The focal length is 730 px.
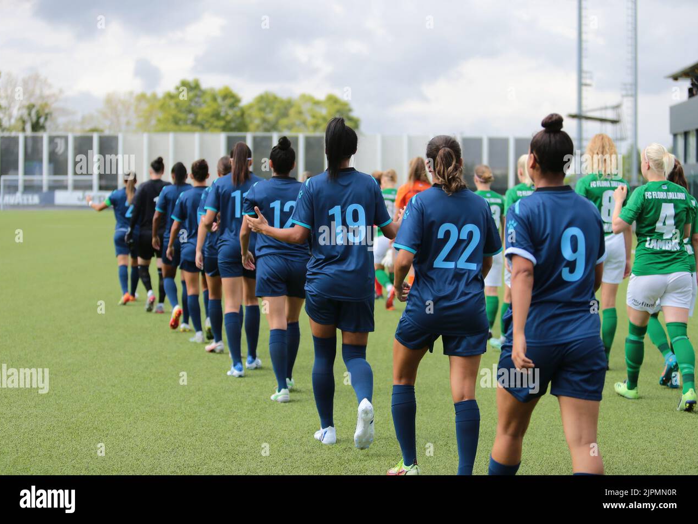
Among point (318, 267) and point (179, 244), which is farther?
point (179, 244)

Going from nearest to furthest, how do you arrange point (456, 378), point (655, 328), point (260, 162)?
1. point (456, 378)
2. point (655, 328)
3. point (260, 162)

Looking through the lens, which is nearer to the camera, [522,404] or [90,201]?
[522,404]

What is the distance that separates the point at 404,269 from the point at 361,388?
106cm

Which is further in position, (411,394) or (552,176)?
(411,394)

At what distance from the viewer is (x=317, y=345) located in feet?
16.2

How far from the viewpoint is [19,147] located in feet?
208

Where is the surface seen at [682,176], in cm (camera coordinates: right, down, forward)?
(277, -71, 607)

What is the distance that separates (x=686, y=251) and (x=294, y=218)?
3346 millimetres

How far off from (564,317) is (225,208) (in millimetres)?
4406

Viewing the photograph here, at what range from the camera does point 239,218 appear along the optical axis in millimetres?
6987

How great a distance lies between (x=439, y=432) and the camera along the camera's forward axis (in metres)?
5.36

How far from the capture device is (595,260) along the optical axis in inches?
131

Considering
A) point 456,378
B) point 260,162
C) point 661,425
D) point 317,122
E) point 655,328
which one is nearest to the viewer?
point 456,378

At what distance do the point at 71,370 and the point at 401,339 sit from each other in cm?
435

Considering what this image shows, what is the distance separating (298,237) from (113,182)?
60764 mm

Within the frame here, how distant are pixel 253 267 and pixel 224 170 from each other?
5.20ft

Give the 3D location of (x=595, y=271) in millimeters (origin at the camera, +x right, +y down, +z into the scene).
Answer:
(1182, 46, 3501)

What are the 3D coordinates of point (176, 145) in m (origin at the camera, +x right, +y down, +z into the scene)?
(-15.28, -10.27, 64.42)

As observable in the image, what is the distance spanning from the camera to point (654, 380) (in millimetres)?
7089

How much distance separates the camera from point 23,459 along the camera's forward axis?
4576 millimetres

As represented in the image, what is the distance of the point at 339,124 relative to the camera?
4.71 meters

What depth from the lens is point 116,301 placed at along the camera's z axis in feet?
40.4
